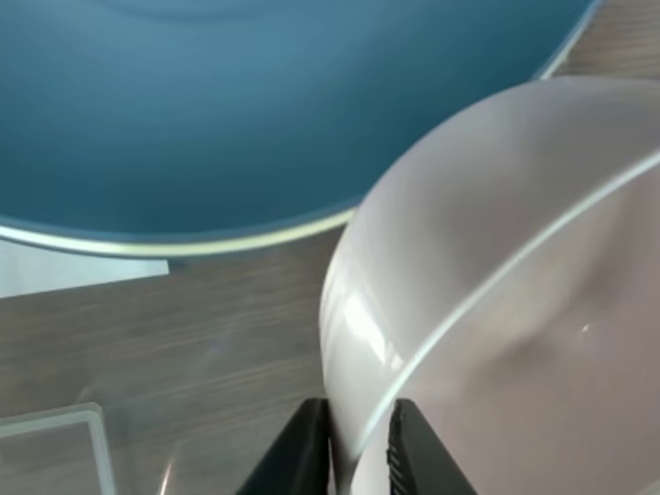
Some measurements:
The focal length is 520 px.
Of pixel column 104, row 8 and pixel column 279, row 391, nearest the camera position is pixel column 104, row 8.
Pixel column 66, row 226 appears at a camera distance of 4.1 inches.
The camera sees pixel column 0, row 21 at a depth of 5.3 inches.
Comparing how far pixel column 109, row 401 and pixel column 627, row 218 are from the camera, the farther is pixel column 109, row 401.
